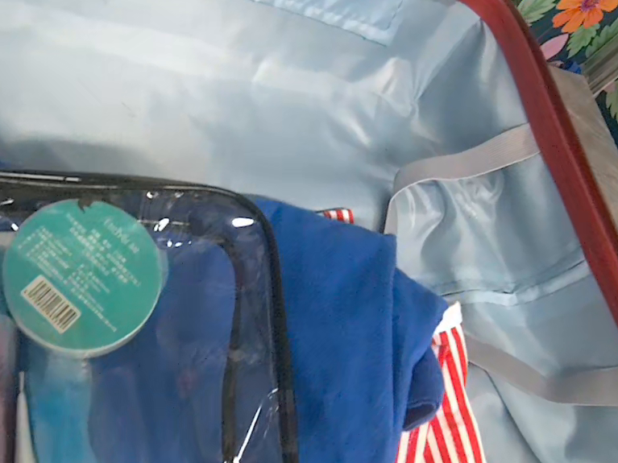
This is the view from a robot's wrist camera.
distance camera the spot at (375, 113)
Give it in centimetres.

The distance between the lens and the spot at (375, 113) is 47.0 centimetres.

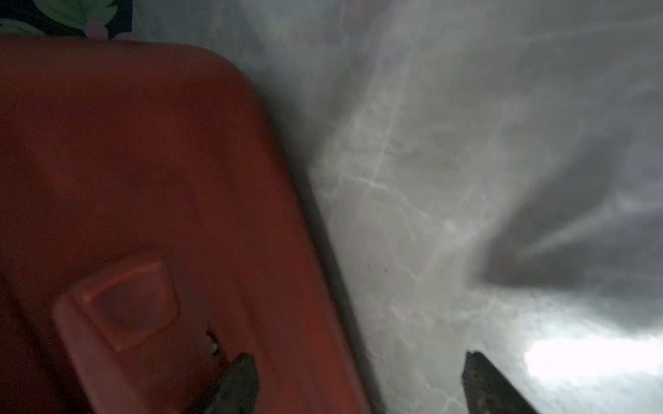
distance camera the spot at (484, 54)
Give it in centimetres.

The distance between the lens and the spot at (484, 54) is 8.4 centimetres.

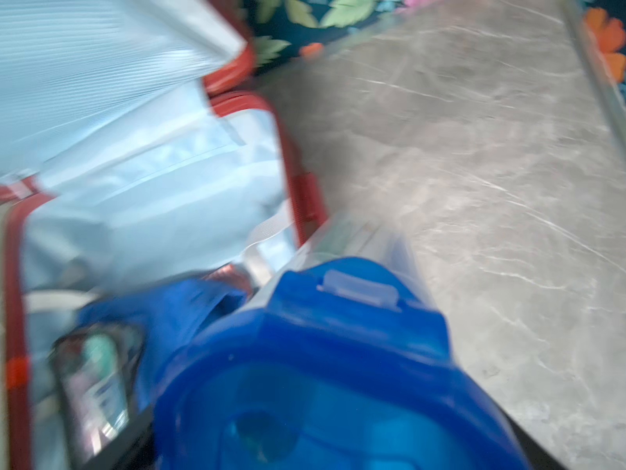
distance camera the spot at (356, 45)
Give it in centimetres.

The distance between the lens and the spot at (356, 45) is 38.5 centimetres.

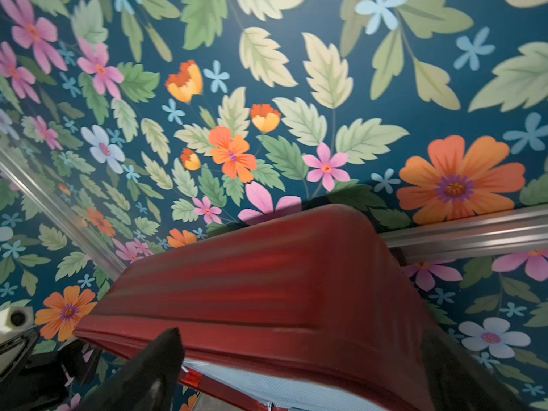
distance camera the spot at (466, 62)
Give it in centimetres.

The distance between the lens and the spot at (466, 62) is 18.3 centimetres.

